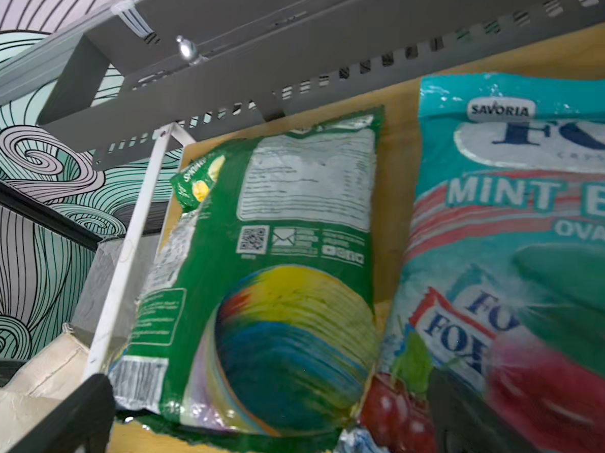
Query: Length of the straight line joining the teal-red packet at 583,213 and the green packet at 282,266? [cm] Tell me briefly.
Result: Looks like 9.1 cm.
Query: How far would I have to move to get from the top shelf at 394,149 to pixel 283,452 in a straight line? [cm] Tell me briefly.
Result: roughly 13.3 cm
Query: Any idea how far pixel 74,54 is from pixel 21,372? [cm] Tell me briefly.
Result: About 29.3 cm.
